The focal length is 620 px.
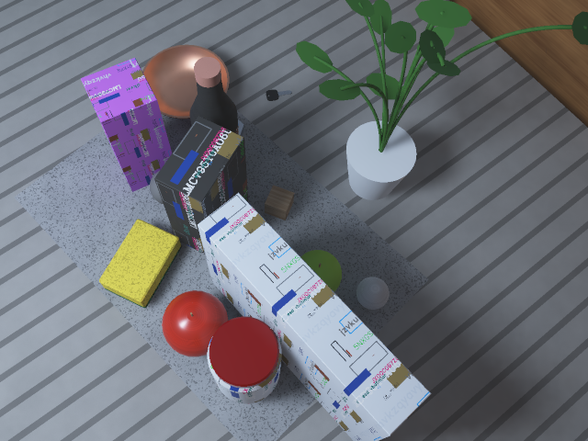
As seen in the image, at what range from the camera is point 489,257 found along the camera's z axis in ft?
2.843

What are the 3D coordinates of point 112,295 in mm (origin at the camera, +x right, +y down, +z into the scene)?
(-243, 100, 821)

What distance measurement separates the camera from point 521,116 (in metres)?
0.963

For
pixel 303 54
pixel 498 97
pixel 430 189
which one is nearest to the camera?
pixel 303 54

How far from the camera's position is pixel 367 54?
0.998 m

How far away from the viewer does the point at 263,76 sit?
38.28 inches

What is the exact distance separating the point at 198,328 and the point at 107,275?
0.504 ft

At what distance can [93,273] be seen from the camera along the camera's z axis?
832 mm

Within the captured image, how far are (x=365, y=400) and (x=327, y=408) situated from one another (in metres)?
0.181

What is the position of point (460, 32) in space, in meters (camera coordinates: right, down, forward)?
(0.275, -0.310, 1.024)

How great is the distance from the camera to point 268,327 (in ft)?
2.248

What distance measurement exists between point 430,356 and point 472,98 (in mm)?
416

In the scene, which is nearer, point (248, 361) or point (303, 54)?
point (248, 361)

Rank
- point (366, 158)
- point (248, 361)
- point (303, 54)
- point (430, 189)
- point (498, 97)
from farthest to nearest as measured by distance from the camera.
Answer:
point (498, 97)
point (430, 189)
point (366, 158)
point (303, 54)
point (248, 361)

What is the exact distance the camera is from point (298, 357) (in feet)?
2.267

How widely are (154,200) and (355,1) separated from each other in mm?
384

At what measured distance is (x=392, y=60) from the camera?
99.6cm

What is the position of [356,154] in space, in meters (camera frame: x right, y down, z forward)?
(0.083, -0.088, 0.825)

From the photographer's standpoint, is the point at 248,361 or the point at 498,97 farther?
the point at 498,97

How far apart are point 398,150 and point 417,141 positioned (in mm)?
118

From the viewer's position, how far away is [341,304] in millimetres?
624

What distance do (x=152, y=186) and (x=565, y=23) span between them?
0.645 metres
